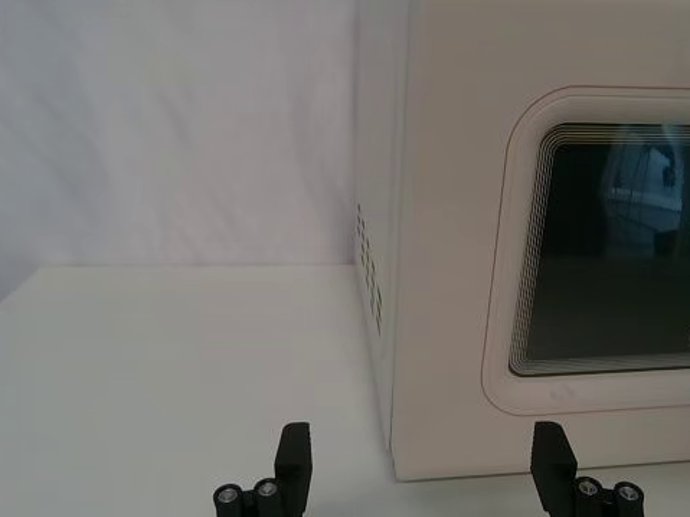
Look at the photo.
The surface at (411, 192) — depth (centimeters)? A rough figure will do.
In this image, the depth of the surface at (411, 192) is roughly 23 centimeters.
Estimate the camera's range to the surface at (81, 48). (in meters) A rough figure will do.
The range from the camera to the surface at (81, 48) is 0.49 meters.
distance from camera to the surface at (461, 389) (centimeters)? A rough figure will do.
The z-distance from the camera to the surface at (461, 389) is 27 centimeters.
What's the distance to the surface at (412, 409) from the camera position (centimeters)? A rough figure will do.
In camera coordinates, the surface at (412, 409) has a depth of 28 centimeters.
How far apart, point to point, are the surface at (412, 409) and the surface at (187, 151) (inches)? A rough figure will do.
Straight-line distance, the surface at (412, 409) to the surface at (187, 151): 14 inches.
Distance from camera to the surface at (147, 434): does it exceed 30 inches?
Nope.
